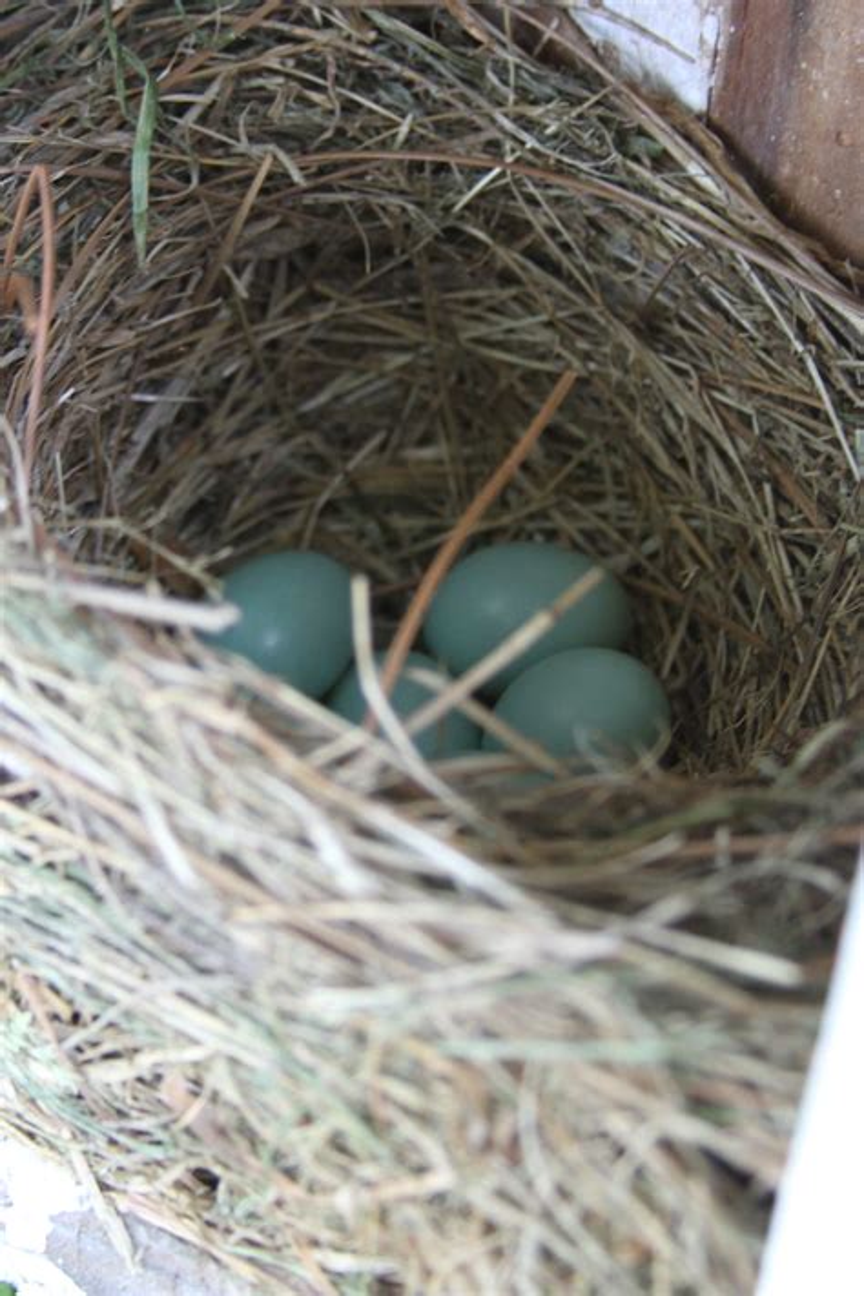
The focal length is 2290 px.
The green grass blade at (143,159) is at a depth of 9 inches.
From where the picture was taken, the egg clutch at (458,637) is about 9 inches away.
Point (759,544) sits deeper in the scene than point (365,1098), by 2 inches.
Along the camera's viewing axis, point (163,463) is 10 inches out.
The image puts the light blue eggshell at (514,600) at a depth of 9 inches.
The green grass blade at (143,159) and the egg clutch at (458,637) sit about 2 inches from each other.
